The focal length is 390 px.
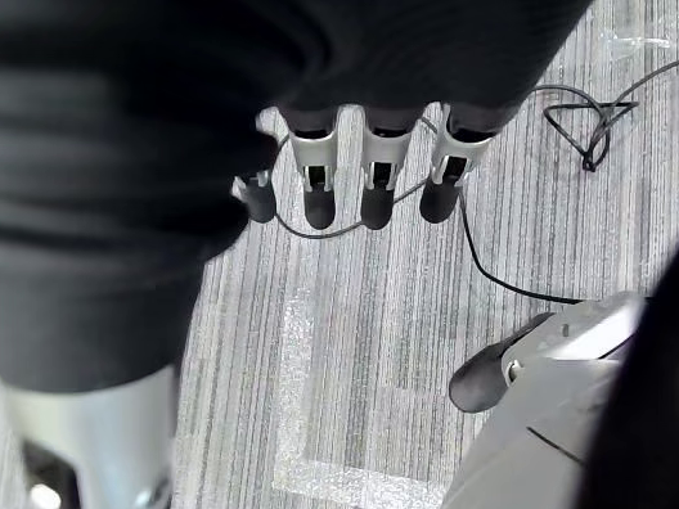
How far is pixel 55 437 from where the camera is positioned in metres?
0.06

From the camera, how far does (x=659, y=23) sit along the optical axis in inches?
25.16

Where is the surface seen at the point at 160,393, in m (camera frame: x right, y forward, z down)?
(-0.032, 0.065, 0.025)

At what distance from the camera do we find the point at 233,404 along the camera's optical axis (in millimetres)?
646

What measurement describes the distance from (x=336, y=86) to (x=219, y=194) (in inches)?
1.51

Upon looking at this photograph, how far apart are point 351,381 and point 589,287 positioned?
1.211ft

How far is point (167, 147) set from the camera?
52 millimetres

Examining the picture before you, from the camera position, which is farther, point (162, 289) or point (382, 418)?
point (382, 418)

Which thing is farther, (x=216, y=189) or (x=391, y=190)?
(x=391, y=190)

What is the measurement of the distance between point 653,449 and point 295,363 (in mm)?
550

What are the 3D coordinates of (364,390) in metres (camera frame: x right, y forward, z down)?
(0.039, 0.601, 0.214)

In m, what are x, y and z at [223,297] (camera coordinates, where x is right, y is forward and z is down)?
(-0.213, 0.690, 0.079)

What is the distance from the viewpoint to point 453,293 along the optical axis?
23.61 inches

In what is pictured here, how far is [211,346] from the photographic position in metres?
0.68

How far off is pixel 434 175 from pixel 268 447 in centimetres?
60.4

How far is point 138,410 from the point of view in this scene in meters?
0.06

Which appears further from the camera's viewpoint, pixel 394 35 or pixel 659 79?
pixel 659 79

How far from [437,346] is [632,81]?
0.49 meters

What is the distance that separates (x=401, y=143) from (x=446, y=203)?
0.04 m

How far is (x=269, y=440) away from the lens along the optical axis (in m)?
0.62

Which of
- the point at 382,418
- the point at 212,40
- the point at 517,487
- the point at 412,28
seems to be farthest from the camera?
the point at 382,418

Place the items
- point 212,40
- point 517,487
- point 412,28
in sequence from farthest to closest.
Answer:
point 517,487
point 412,28
point 212,40

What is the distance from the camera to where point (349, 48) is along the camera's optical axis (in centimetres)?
7.0
